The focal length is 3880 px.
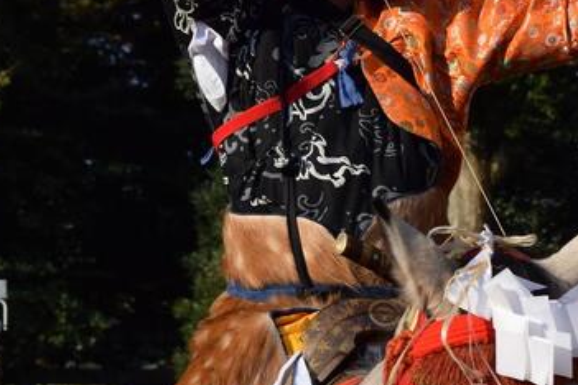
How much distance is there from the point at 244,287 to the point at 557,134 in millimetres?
22320

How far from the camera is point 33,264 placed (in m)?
38.1

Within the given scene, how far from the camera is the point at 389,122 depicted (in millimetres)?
9117

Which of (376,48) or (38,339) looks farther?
(38,339)

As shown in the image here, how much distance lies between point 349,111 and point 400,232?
2141mm

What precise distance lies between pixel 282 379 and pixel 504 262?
1340 mm

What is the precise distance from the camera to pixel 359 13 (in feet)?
31.4

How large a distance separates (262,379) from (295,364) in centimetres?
47

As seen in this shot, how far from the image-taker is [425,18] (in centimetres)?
946

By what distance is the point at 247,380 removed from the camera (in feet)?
29.2

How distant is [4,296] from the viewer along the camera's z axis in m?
21.4

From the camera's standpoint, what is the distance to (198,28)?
9.41 m

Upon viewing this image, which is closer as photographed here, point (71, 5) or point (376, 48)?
point (376, 48)

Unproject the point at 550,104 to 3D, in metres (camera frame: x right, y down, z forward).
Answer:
(2.06, -0.69, 30.57)

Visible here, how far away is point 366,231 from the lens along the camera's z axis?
8486 millimetres

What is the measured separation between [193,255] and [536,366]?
28.2 metres

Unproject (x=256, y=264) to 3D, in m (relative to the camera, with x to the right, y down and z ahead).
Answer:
(-0.08, 0.17, 9.20)

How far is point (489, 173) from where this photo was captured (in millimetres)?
31296

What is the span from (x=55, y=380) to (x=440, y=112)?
101 feet

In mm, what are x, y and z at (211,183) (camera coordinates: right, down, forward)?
(-703, -82, 35362)
